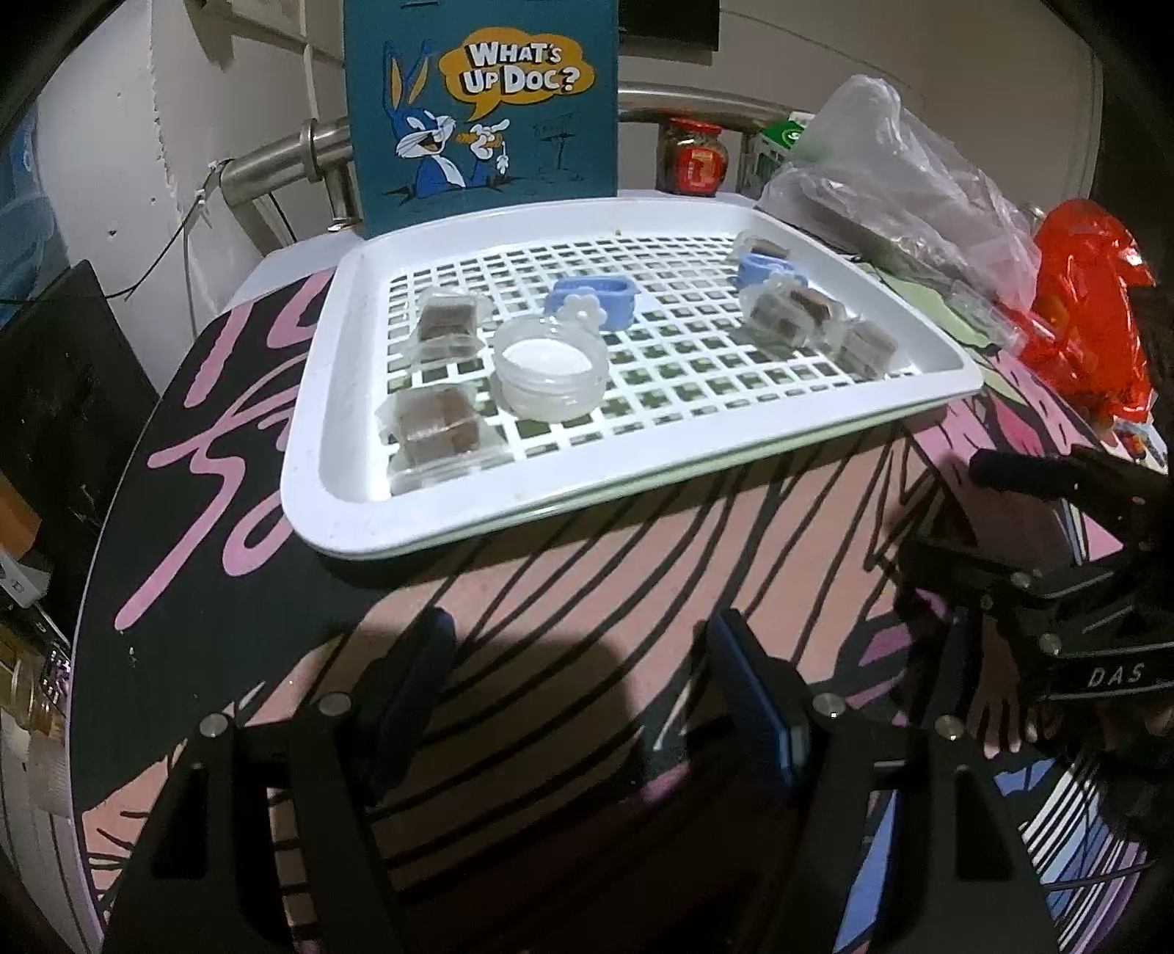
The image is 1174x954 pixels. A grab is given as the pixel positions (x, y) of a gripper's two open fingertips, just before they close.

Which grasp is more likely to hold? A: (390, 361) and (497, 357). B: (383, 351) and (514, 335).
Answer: B

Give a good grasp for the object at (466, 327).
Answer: [[403, 337], [504, 329]]

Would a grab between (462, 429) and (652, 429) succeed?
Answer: No

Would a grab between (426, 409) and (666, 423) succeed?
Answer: No

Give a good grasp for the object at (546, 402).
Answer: [[469, 380], [635, 371]]

